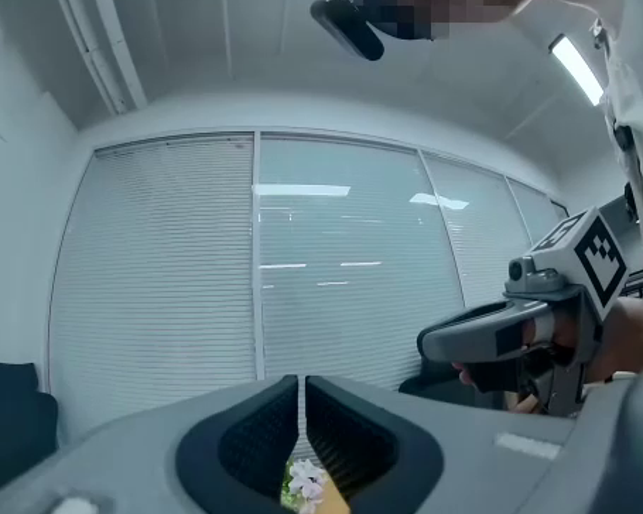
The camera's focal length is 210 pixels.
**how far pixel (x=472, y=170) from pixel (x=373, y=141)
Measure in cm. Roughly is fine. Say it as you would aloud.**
ninety-four centimetres

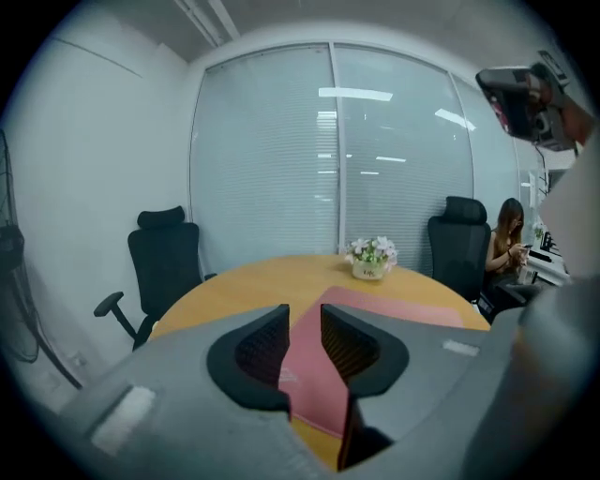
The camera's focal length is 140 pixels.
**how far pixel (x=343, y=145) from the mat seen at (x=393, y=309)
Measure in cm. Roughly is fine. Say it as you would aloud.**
eighty-six centimetres

